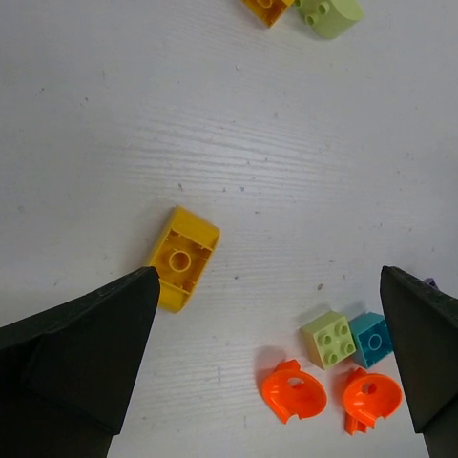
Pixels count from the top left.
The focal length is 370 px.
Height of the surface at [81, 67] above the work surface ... 0.00 m
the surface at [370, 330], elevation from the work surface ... 0.02 m
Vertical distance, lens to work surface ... 0.25 m
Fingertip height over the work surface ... 0.11 m
